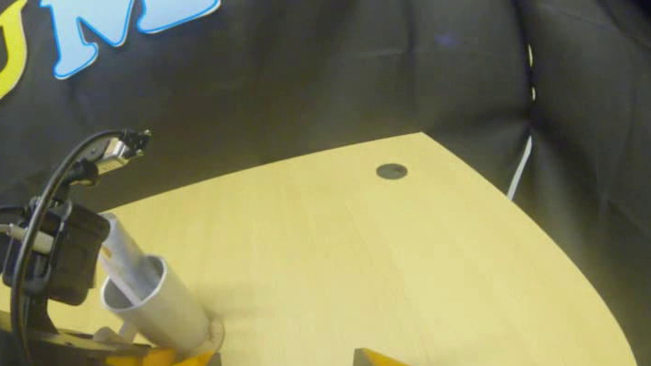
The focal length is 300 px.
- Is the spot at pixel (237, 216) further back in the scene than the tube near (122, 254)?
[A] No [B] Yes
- B
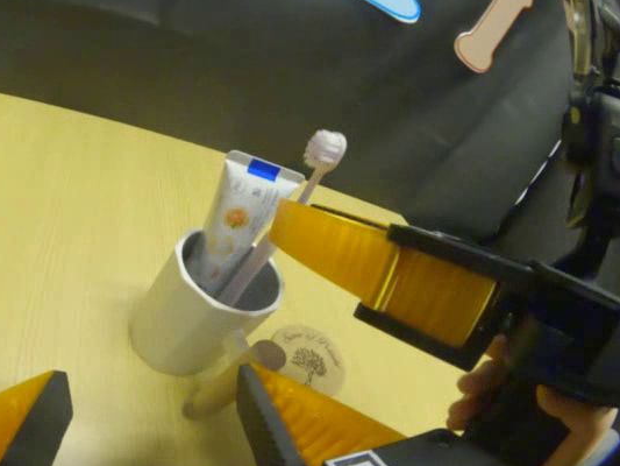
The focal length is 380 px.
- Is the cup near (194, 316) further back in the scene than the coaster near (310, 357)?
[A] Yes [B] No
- B
